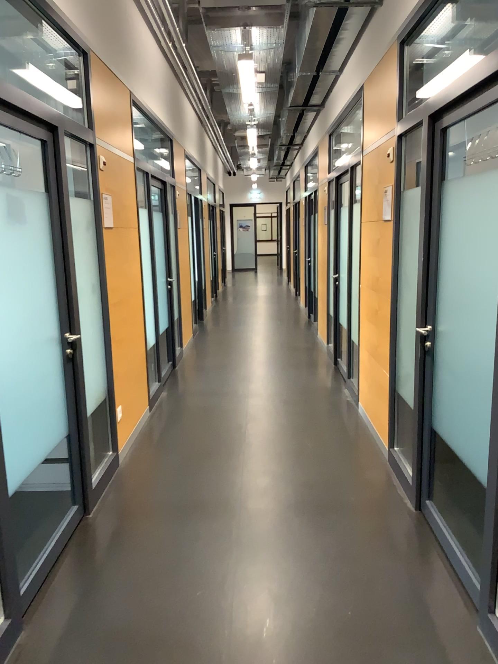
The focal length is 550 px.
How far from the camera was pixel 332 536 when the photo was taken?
9.11ft

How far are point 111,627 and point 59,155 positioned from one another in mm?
2158

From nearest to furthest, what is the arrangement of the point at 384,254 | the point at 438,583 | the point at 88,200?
the point at 438,583
the point at 88,200
the point at 384,254

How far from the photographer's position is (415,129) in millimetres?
2740

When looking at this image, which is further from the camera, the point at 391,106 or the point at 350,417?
the point at 350,417

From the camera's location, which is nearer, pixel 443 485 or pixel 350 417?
pixel 443 485

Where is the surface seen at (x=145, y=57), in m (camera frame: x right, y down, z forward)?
(-0.90, -2.36, 4.87)

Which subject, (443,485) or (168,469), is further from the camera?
(168,469)

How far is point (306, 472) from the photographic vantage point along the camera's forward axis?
3516mm

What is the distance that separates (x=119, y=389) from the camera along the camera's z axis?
4047 mm

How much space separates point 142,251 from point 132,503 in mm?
2119

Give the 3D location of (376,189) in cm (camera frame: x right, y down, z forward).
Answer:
(89, -94, 382)

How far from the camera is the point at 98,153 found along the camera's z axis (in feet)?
11.1

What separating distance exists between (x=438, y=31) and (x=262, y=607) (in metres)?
3.57

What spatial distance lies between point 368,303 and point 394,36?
5.88 feet

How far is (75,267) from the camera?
3105mm

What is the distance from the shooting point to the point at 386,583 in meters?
2.41

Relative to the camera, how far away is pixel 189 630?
215cm

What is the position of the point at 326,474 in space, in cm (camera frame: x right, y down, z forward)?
(50, 94, 347)

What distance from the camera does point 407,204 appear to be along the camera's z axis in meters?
2.81

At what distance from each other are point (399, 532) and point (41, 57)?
3.76 m

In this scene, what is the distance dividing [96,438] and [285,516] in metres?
1.33

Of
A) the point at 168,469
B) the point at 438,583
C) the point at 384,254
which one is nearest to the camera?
the point at 438,583
